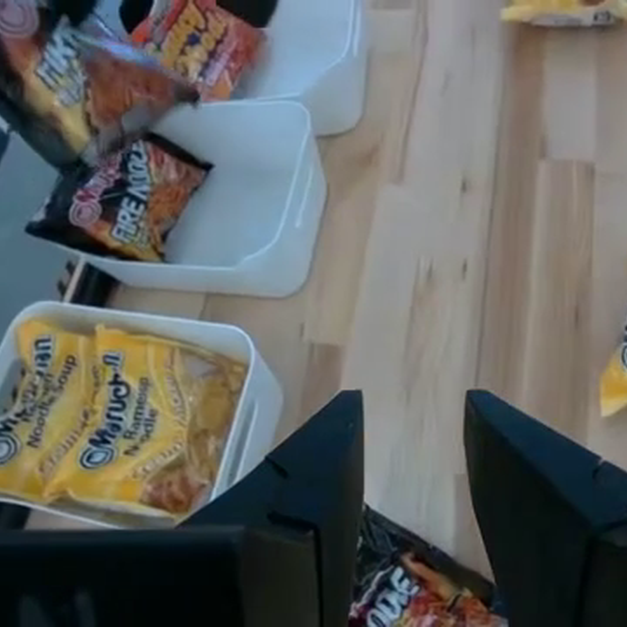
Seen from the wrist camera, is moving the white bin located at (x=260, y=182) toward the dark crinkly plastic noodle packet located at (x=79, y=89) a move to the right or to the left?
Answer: Left
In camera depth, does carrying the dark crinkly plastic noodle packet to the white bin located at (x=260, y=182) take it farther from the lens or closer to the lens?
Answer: Farther
